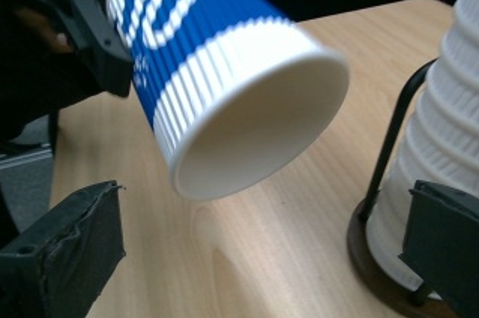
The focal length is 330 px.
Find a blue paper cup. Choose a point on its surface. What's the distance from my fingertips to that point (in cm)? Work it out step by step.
Where the fingertips would meet: at (259, 192), depth ≈ 11.2 cm
Blue paper cup: at (239, 83), depth ≈ 9.0 cm
Forward = object depth − fingertip depth = 9.0 − 11.2 = -2.2 cm
Right of the fingertips ≈ -0.7 cm
Down from the fingertips ≈ -3.2 cm
Distance = √(forward² + right² + down²) = √((-2.2)² + (-0.7)² + (-3.2)²) = 3.9 cm
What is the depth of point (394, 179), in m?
0.179
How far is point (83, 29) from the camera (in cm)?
13.2
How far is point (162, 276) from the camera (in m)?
0.231
